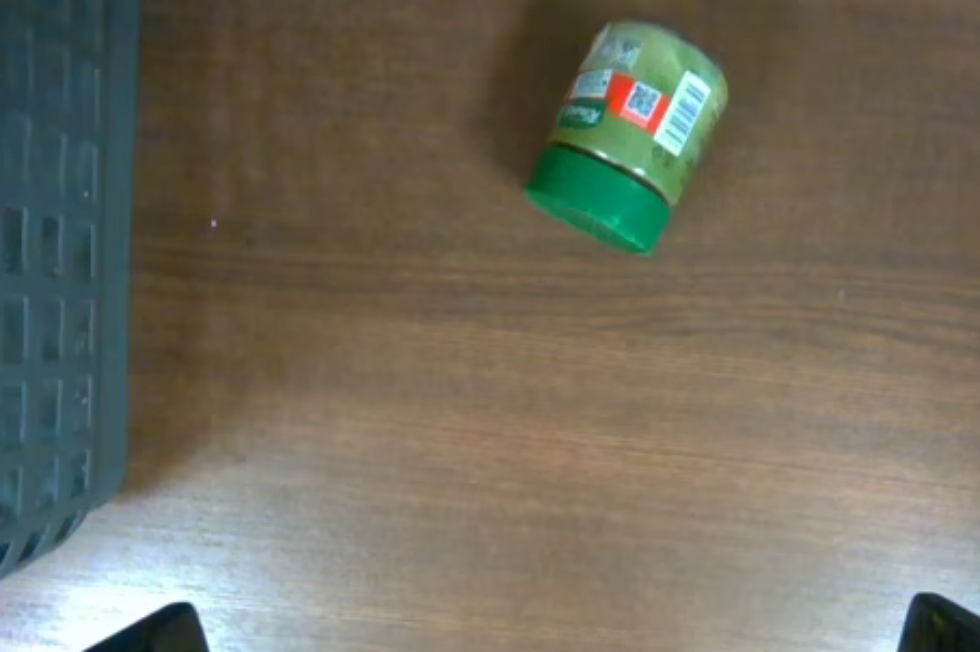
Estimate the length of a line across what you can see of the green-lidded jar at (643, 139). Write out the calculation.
Physical size: about 6.4 cm
Opposite edges: (565, 101), (695, 165)
Apparent size = sqrt((695 - 565)^2 + (165 - 101)^2) = 145 px
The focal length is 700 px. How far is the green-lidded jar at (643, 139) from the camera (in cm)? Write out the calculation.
Depth = focal length * physical size / apparent size = 700 * 6.4 / 145 = 30.9 cm
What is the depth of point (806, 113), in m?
0.35
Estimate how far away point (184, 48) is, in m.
0.37
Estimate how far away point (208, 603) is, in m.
0.40
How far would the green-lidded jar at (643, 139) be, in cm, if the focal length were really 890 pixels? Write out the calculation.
Depth = focal length * physical size / apparent size = 890 * 6.4 / 145 = 39.3 cm
